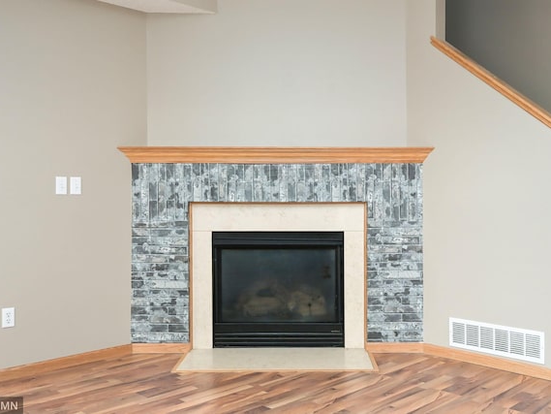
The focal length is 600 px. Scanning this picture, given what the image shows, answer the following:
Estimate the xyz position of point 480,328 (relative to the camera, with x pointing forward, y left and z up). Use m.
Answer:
(3.83, -1.31, -0.77)

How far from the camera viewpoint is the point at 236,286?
4.33 meters

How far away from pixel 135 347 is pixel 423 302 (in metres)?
2.04

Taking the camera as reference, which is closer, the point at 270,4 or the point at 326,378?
the point at 326,378

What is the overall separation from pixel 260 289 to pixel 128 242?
39.4 inches

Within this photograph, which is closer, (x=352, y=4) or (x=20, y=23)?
(x=20, y=23)

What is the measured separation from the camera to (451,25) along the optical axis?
5.09 m

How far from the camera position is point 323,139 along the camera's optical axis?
4297 mm

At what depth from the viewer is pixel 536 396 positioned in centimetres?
323

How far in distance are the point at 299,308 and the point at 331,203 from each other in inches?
31.7

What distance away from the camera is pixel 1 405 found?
3.09 m

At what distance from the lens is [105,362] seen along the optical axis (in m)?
3.94

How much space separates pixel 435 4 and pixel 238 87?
4.81 feet

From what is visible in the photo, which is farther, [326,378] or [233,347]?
[233,347]

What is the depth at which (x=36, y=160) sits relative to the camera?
370cm

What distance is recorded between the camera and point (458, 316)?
13.0ft

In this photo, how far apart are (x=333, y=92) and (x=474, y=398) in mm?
2220

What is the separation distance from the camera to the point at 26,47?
364 cm

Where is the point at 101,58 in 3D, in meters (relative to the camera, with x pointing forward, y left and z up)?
(4.03, 1.18, 1.00)

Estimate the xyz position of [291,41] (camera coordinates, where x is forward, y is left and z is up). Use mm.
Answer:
(4279, -117, 1182)

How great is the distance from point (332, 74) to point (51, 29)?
190 centimetres
